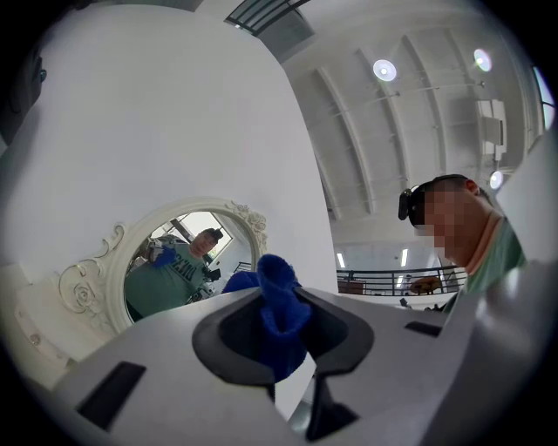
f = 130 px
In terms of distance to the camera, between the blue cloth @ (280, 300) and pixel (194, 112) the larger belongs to pixel (194, 112).
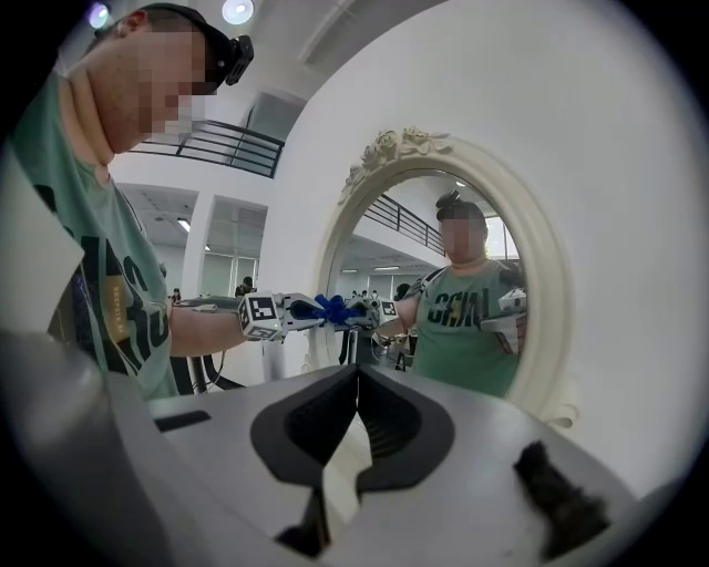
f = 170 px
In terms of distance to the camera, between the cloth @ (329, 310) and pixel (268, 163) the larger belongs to pixel (268, 163).
